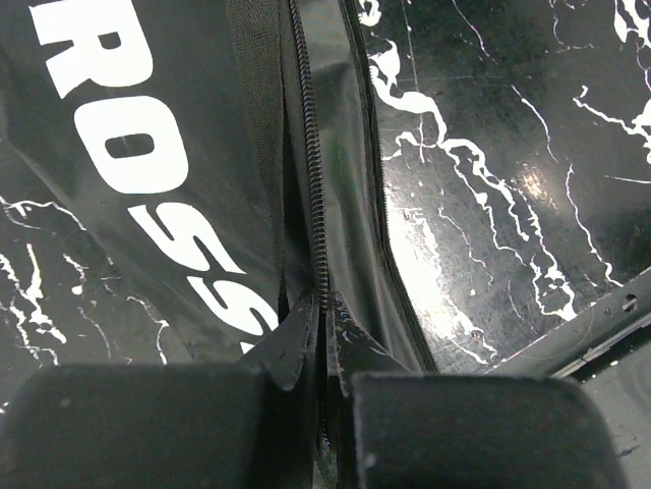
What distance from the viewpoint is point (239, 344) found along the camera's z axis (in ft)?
0.814

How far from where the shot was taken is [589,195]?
24.6 cm

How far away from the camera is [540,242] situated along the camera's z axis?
25.0cm

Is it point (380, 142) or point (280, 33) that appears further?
point (380, 142)

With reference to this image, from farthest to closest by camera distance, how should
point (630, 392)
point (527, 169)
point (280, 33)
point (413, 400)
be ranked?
point (630, 392), point (527, 169), point (280, 33), point (413, 400)

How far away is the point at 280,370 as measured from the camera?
0.076 meters

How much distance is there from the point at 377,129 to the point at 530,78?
0.096 meters

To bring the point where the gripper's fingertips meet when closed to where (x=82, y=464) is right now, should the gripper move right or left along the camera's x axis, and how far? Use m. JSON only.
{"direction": "left", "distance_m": 0.016}

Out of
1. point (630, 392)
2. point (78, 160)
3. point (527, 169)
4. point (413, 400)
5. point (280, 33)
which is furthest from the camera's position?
point (630, 392)

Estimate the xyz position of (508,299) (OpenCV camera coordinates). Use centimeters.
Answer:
(11.7, 3.3, 25.5)

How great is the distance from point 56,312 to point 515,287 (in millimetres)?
291

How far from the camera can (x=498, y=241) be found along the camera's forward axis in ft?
0.816

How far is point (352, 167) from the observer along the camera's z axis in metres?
0.225

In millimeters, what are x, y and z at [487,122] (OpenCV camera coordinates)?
(97, -75, 237)

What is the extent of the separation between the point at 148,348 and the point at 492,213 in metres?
0.234

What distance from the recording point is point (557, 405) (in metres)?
0.032

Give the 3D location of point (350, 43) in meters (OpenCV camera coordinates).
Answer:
(0.013, -0.116, 0.224)

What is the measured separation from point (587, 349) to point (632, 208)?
9.8 centimetres

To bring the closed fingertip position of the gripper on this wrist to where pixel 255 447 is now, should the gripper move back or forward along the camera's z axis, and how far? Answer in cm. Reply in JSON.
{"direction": "back", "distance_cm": 11.1}

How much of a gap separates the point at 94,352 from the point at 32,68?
0.166 meters

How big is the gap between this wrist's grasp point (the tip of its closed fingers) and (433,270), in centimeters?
12.2

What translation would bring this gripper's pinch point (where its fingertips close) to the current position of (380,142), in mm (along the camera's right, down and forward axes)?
(34, -83, 87)

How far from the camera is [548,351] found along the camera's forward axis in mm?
264

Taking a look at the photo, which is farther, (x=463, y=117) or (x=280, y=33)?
(x=463, y=117)

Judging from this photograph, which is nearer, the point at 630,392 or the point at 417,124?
the point at 417,124

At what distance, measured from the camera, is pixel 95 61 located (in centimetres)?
19.2

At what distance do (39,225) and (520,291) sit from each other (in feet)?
0.991
